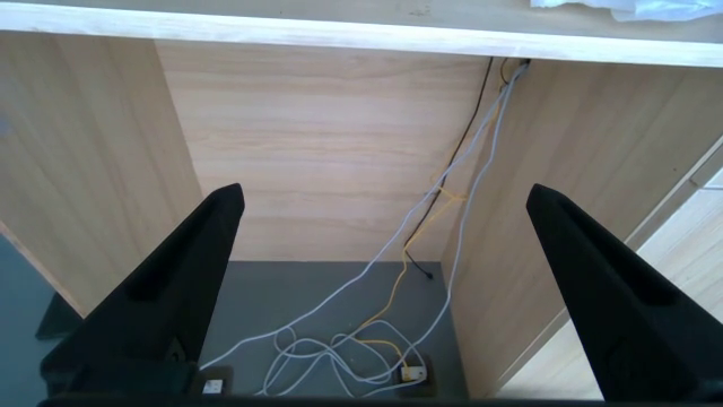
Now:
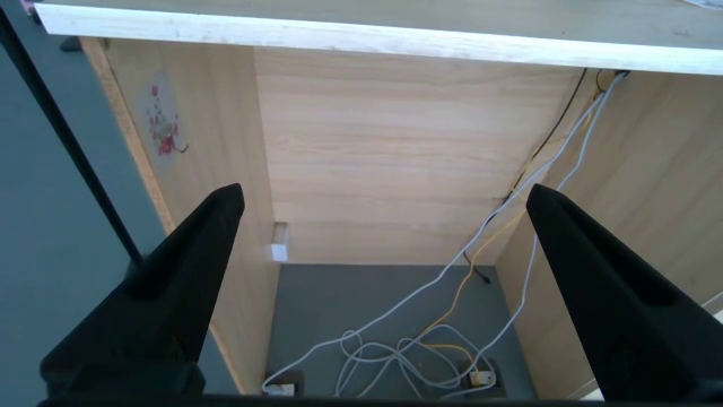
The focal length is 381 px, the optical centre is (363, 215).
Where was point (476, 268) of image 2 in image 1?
[417, 264]
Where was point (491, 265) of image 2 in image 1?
[436, 261]
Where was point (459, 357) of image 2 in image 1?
[391, 353]
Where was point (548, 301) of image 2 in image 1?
[475, 296]
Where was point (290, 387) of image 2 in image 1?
[218, 382]
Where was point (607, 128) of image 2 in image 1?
[514, 120]
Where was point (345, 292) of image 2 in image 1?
[284, 287]
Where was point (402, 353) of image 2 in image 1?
[334, 348]
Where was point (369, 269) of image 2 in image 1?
[312, 265]
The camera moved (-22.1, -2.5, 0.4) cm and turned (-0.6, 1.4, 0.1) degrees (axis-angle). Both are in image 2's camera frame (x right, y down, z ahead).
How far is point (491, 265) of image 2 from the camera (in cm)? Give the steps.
In image 1: (436, 261)
Lens distortion: small
Without the rotation = (436, 261) rotated by (0.6, -1.4, -0.1) degrees = (426, 257)
Shift in x = 426 - 491 = -65 px
Pixels from centre = 426 - 363 = 63 px
Depth = (focal length * move right - pixels from centre * move ahead) / shift = (381 * (-22.1) - 63 * 0.4) / (-65) = (-8420.1 - 25.2) / (-65) = -8445.3 / (-65) = 129.9 cm
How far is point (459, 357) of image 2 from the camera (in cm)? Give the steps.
In image 1: (391, 353)
Lens distortion: small
Without the rotation = (391, 353) rotated by (0.6, -1.4, -0.1) degrees = (382, 348)
Shift in x = 382 - 459 = -77 px
Pixels from centre = 382 - 363 = 19 px
Depth = (focal length * move right - pixels from centre * move ahead) / shift = (381 * (-22.1) - 19 * 0.4) / (-77) = (-8420.1 - 7.6) / (-77) = -8427.7 / (-77) = 109.5 cm
